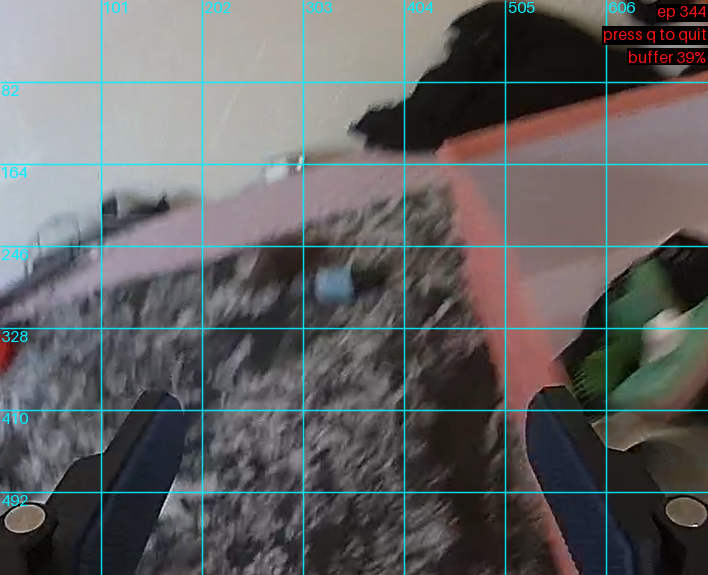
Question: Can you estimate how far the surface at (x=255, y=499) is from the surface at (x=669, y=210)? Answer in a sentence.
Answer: The actual distance between the surface at (x=669, y=210) and the surface at (x=255, y=499) is close to 37.4 cm.

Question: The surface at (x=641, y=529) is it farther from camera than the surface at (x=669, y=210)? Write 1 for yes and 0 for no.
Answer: 0

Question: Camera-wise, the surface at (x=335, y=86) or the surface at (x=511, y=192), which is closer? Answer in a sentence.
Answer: Measured from the camera, the closer of the surface at (x=335, y=86) and the surface at (x=511, y=192) is the surface at (x=511, y=192).

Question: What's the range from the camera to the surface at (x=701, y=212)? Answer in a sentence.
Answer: In this image, the depth of the surface at (x=701, y=212) is roughly 41.4 cm.

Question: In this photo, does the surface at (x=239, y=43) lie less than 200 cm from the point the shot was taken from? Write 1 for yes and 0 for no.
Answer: 1

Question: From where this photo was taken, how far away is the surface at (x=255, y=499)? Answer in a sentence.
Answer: The distance from the camera to the surface at (x=255, y=499) comes out to 36.5 cm.

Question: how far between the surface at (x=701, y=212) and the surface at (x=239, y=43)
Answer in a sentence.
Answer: The straight-line distance between the surface at (x=701, y=212) and the surface at (x=239, y=43) is 60.5 cm.

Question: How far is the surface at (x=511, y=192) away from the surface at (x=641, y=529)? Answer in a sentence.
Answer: As the crow flies, the surface at (x=511, y=192) to the surface at (x=641, y=529) is 34.2 cm.

